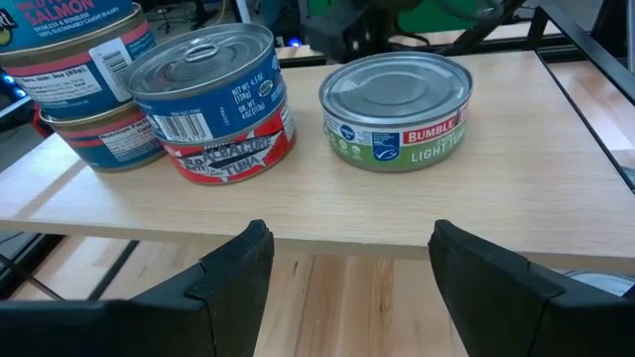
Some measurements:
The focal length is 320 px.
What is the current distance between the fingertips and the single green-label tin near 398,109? Roughly 8.4 centimeters.
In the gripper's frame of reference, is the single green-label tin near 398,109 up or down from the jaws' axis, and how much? 3.4 centimeters up.
